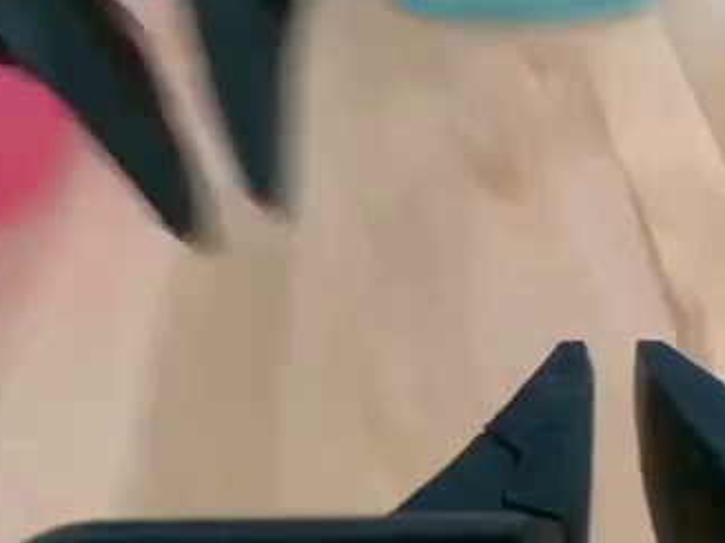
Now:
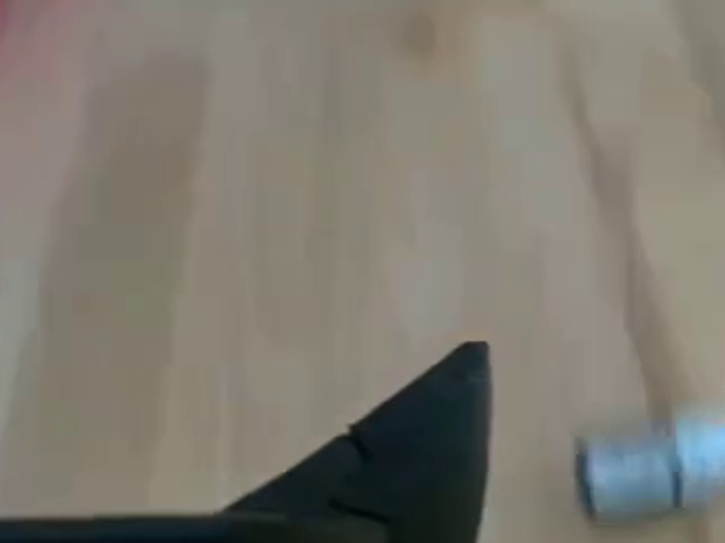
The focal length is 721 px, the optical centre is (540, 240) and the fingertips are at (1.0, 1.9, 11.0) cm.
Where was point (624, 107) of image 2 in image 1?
[688, 249]
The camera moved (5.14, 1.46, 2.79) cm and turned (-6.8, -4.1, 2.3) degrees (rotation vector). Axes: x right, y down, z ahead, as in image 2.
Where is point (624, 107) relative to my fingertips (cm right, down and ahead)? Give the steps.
Match in image 1: (688, 249)
Lens distortion: small
Corrected for the turn = (688, 249) rotated by (6.8, 4.1, -2.3) degrees = (742, 155)
Disparity in x = 742 - 624 = 118 px
Pixels from centre = 742 - 540 = 202 px
Depth = (focal length × move right - pixels from centre × move ahead) / disparity = (721 × 5.14 - 202 × 2.79) / 118 = (3705.94 - 563.58) / 118 = 3142.36 / 118 = 26.6 cm
Right of the camera = (x - centre x) × depth / focal length = (624 - 540) × 26.6 / 721 = 3.1 cm
Down from the camera = (y - centre y) × depth / focal length = (107 - 240) × 26.6 / 721 = -4.9 cm
From the fingertips = (right, down, depth) - fingertips = (3.1, -4.9, 26.6) - (1.0, 1.9, 11.0) = (2.1, -6.8, 15.6) cm
Is that point where the fingertips would close? no
